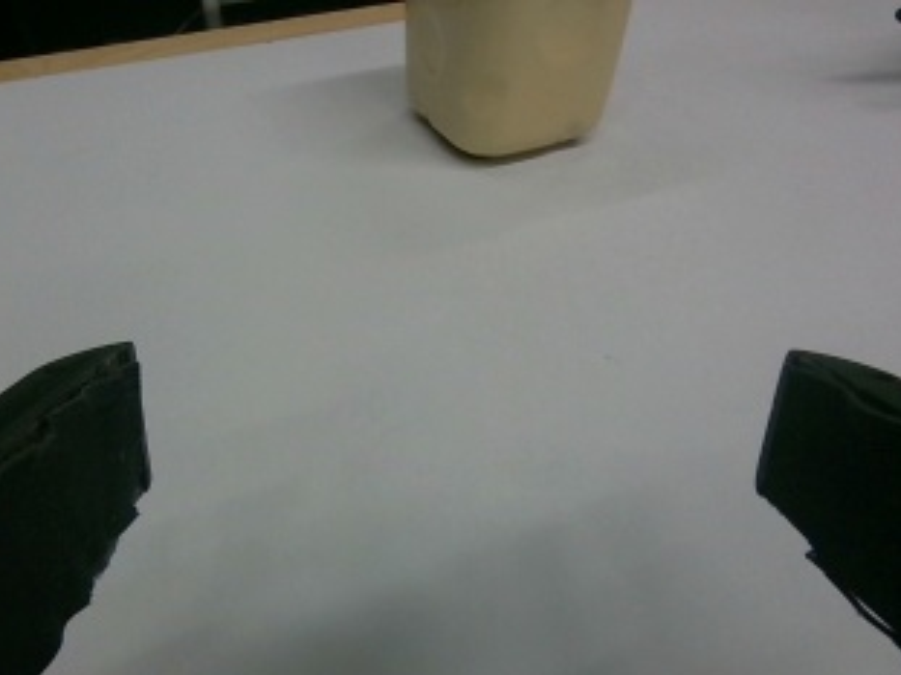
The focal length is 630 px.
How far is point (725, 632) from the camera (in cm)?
15.3
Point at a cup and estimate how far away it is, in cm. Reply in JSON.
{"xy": [517, 73], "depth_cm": 26.9}
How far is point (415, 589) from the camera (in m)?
0.161
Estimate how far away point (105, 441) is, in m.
0.078
